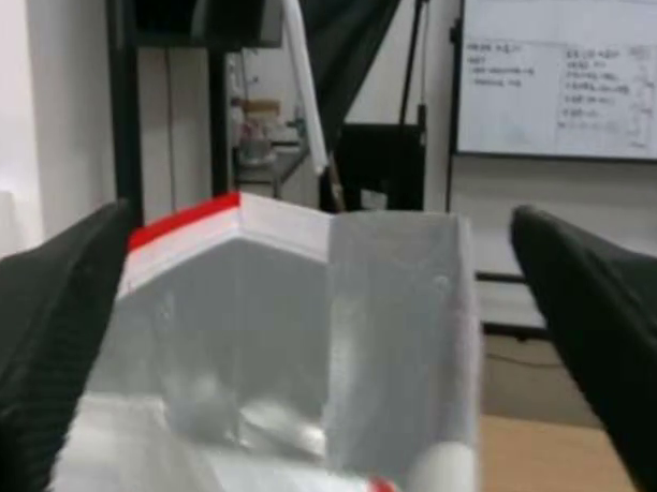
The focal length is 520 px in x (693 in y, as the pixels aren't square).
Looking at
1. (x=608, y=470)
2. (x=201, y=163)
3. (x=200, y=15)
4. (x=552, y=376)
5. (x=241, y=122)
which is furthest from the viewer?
(x=552, y=376)

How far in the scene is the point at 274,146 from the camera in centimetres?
207.9

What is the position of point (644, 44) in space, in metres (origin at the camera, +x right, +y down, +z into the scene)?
(1.270, -0.616, 2.202)

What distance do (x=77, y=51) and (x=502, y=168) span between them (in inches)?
87.29

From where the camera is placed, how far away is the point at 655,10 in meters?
2.17

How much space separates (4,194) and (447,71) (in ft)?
6.94

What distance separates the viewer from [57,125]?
0.81m

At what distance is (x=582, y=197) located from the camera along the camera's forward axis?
2646 millimetres

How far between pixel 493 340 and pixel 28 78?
2.50 meters

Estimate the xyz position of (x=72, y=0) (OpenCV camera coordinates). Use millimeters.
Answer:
(-426, -308, 816)

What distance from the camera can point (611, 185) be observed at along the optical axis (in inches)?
103.16

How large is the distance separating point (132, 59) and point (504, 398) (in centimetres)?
199.8

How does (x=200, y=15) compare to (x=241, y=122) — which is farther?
(x=241, y=122)

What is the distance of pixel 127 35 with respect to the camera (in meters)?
0.77

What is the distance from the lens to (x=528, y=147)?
7.697 ft

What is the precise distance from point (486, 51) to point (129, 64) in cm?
178.9

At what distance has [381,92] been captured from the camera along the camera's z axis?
2596mm

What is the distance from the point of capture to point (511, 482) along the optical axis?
63.9 centimetres

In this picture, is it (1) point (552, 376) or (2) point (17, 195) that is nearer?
(2) point (17, 195)

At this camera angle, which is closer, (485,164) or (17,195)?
(17,195)

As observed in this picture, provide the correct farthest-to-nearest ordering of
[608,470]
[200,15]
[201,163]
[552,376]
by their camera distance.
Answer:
[552,376] → [201,163] → [200,15] → [608,470]

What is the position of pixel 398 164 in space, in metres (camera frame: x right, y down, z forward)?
(0.339, -0.302, 2.588)

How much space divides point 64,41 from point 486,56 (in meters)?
1.88
